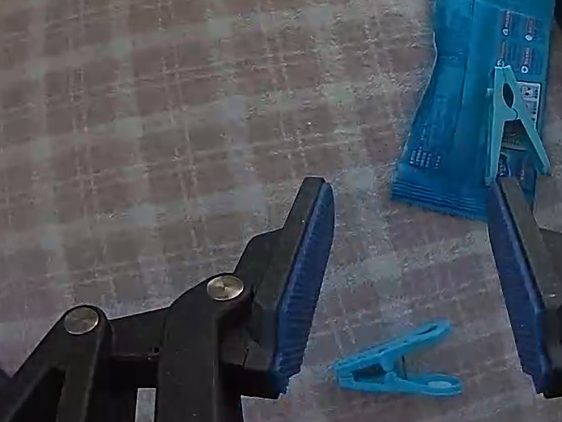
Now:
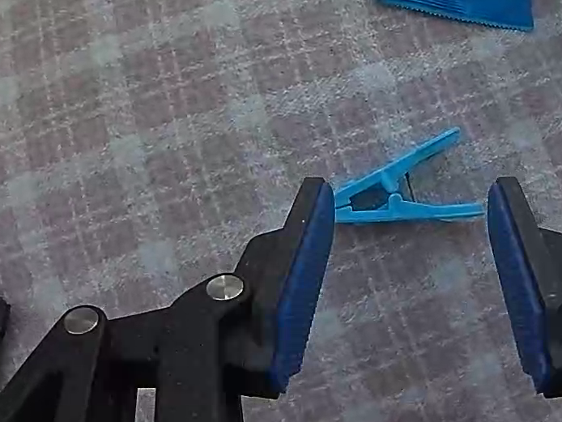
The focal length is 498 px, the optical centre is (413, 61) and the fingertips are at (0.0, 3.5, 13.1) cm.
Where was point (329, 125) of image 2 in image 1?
[340, 307]
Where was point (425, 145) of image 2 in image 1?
[422, 329]
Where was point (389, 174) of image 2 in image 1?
[388, 358]
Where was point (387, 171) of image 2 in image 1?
[386, 354]
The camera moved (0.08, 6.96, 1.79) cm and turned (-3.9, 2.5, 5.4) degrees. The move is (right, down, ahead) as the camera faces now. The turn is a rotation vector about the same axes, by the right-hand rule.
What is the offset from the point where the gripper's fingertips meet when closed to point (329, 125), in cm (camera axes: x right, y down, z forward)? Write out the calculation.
Same point in image 1: (340, 307)
Lens distortion: too large to triangulate
Depth ≈ 17.7 cm
Right of the camera = (x − centre x) × depth / focal length = (329 − 413) × 17.7 / 498 = -3.0 cm
Down from the camera = (y − centre y) × depth / focal length = (125 − 61) × 17.7 / 498 = 2.3 cm
From the fingertips = (right, down, depth) − fingertips = (-3.0, 2.3, 17.7) − (0.0, 3.5, 13.1) = (-3.0, -1.2, 4.6) cm
Between the fingers? no
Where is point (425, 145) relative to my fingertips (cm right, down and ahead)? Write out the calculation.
Same point in image 1: (422, 329)
Lens distortion: too large to triangulate
Depth ≈ 17.8 cm
Right of the camera = (x − centre x) × depth / focal length = (425 − 413) × 17.8 / 498 = 0.4 cm
Down from the camera = (y − centre y) × depth / focal length = (145 − 61) × 17.8 / 498 = 3.0 cm
From the fingertips = (right, down, depth) − fingertips = (0.4, 3.0, 17.8) − (0.0, 3.5, 13.1) = (0.4, -0.5, 4.7) cm
Between the fingers? no
